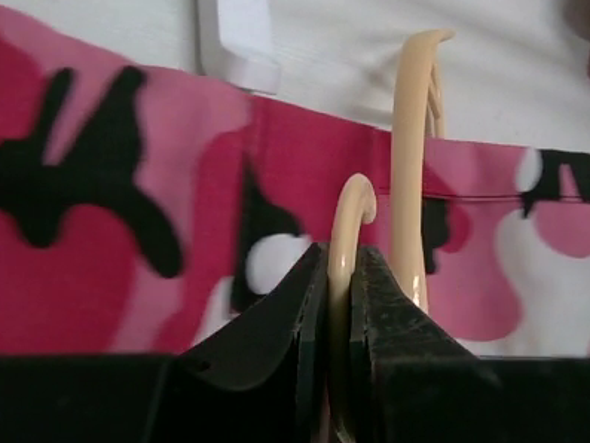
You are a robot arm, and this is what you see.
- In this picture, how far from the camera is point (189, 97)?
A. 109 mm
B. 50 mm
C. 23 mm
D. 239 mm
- D
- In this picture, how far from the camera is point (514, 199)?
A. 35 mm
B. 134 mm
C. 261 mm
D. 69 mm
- C
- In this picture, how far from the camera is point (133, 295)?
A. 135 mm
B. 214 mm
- B
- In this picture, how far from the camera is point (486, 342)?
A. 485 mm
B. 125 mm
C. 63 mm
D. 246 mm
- D
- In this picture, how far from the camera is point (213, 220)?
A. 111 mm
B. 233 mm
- B
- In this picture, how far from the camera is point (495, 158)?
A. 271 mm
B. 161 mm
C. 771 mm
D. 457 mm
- A
